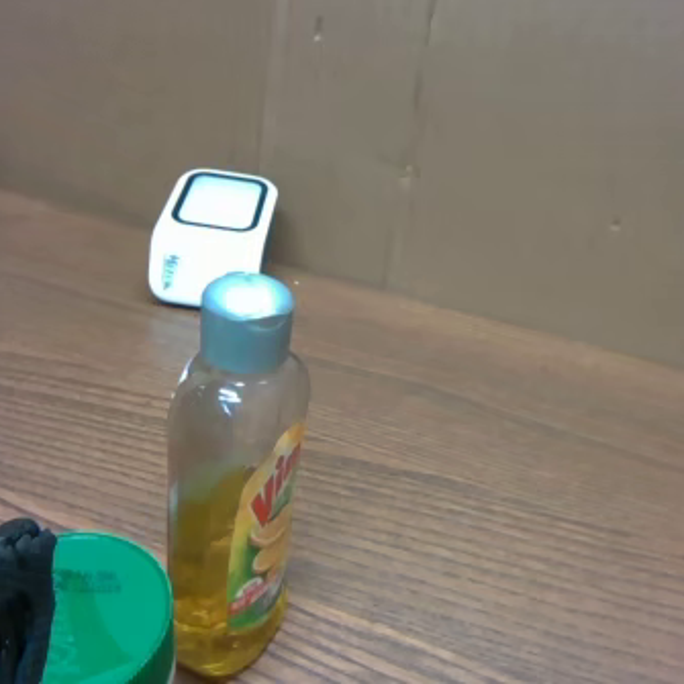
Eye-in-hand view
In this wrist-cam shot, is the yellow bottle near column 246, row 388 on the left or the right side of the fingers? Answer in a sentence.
The side of the gripper that the yellow bottle near column 246, row 388 is on is the left.

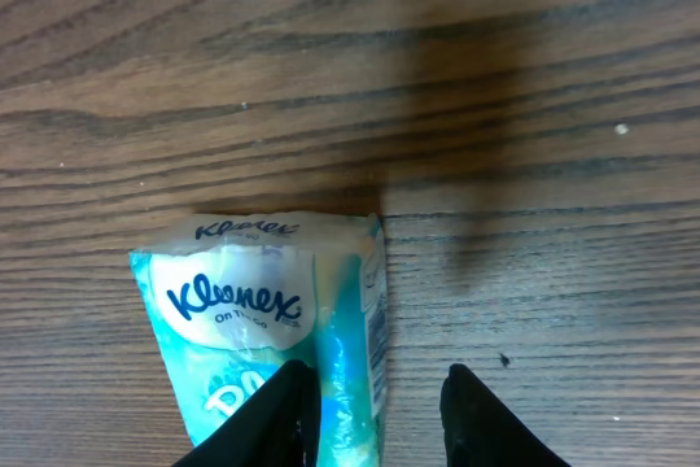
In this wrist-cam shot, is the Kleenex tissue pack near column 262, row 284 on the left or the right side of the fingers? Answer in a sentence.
The side of the gripper that the Kleenex tissue pack near column 262, row 284 is on is the left.

